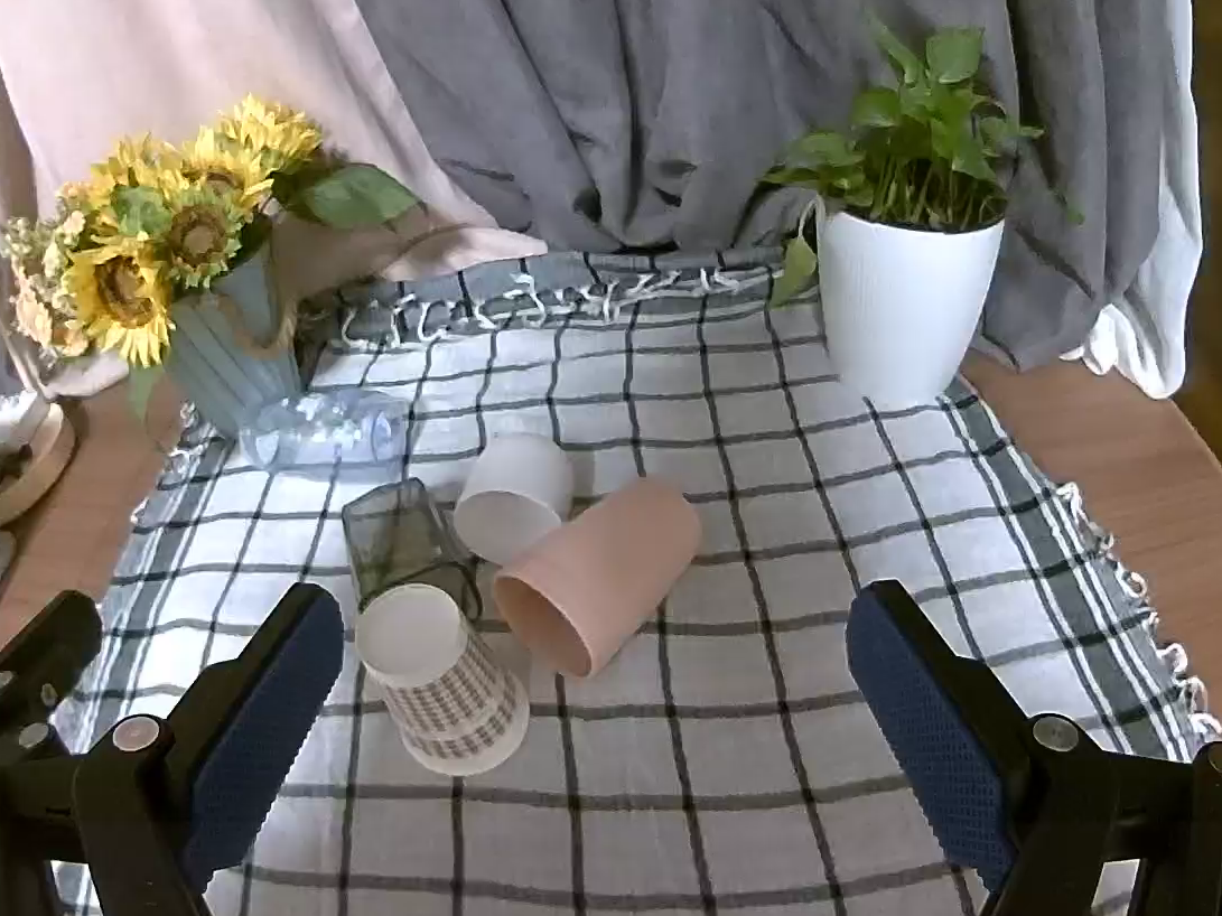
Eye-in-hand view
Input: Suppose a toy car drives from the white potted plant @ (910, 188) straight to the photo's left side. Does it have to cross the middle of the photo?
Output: yes
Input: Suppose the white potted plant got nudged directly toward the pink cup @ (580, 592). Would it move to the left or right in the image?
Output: left
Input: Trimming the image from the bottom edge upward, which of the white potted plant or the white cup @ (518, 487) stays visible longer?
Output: the white potted plant
